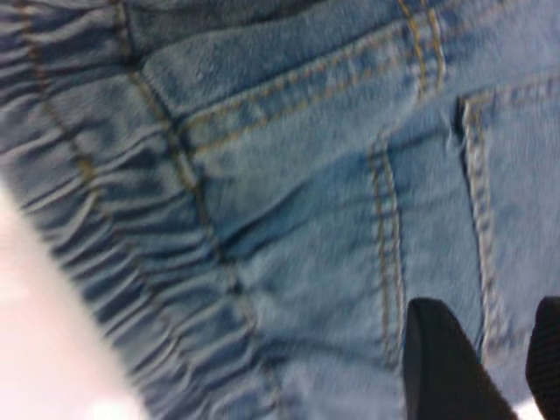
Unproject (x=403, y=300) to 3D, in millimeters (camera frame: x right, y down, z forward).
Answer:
(36, 26, 166)

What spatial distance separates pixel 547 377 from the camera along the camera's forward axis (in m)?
0.102

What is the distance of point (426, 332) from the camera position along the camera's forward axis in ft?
0.358

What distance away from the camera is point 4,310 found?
0.141 metres

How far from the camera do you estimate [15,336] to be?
143mm

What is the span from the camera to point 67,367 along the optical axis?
5.76 inches

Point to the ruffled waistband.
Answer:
(105, 219)

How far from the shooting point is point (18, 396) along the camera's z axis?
5.76 inches

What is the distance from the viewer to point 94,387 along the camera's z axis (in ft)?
0.488

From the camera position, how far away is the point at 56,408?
150mm
